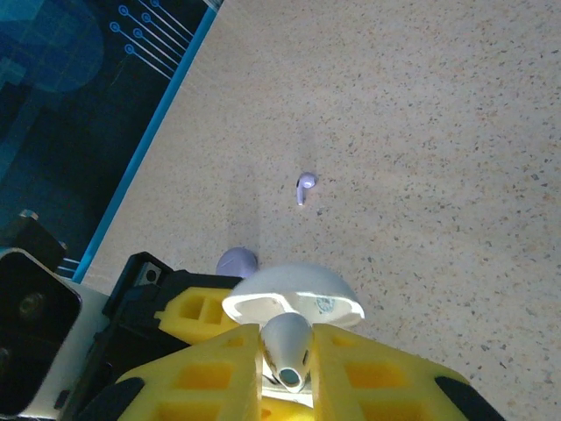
(1) Tell me if the bud would slide into a 2.1cm opening without touching the sides.
Options: Yes | No
Solution: Yes
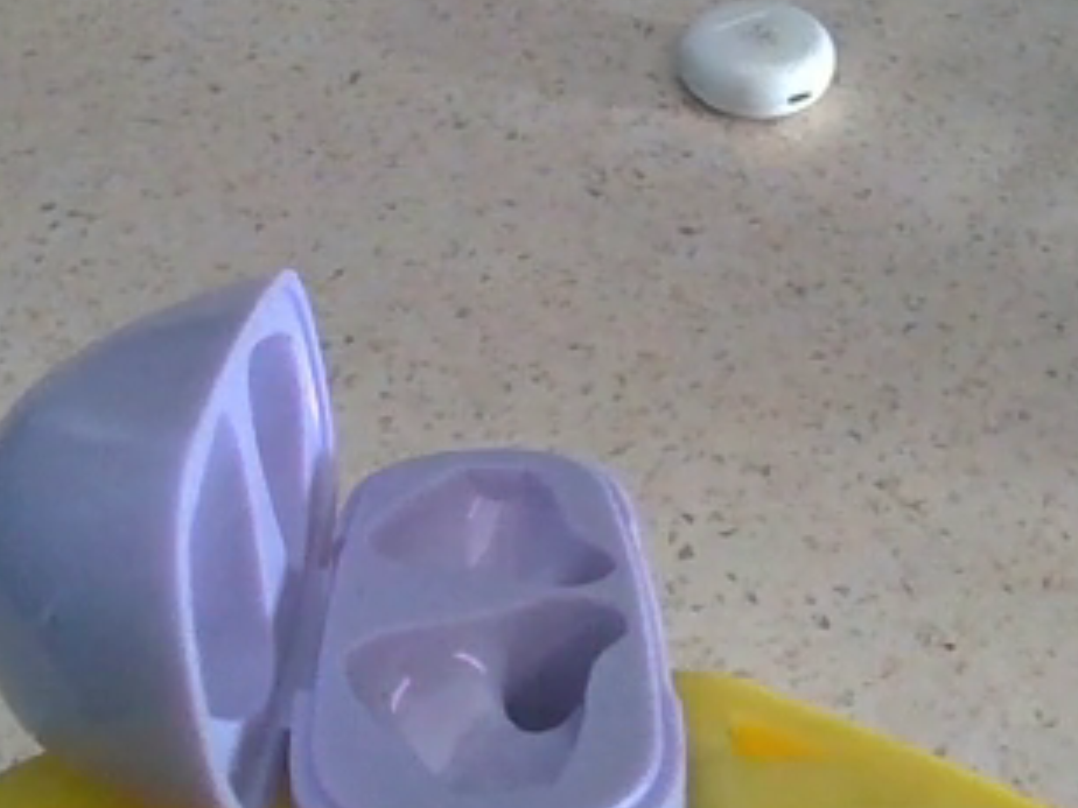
(2) Tell me if the white case seen at column 757, row 57 would slide into a 11cm opening without touching the sides.
Options: Yes | No
Solution: Yes
